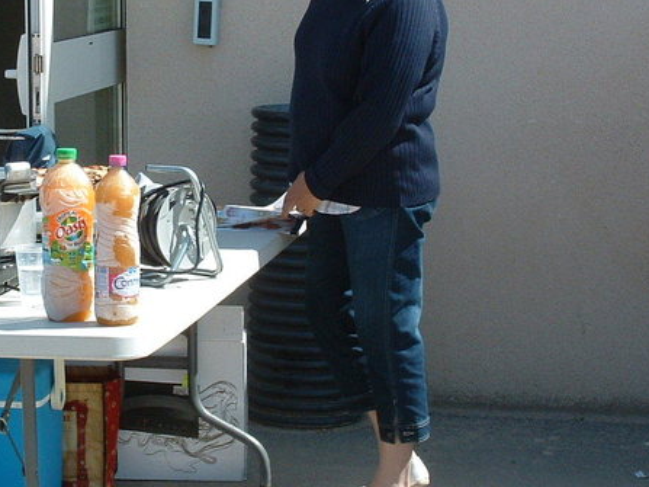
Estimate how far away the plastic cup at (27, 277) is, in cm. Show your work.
Edge pixels: (28, 244), (31, 304)
Actual span ≈ 13.4 cm
Apparent span = √((31 − 28)² + (304 − 244)²) = 60 px
Focal length ≈ 1520 px
Distance = focal length × actual span / apparent span = 1520 × 13.4 / 60 = 339.5 cm
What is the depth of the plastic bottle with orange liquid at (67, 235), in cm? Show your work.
Edge pixels: (67, 148), (67, 323)
Actual span ≈ 36.7 cm
Apparent span = 323 − 148 = 175 px
Distance = focal length × actual span / apparent span = 1520 × 36.7 / 175 = 318.8 cm
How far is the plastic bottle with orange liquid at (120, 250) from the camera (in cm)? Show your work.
Edge pixels: (118, 154), (117, 326)
Actual span ≈ 36.0 cm
Apparent span = √((118 − 117)² + (326 − 154)²) = 172 px
Distance = focal length × actual span / apparent span = 1520 × 36.0 / 172 = 318.1 cm
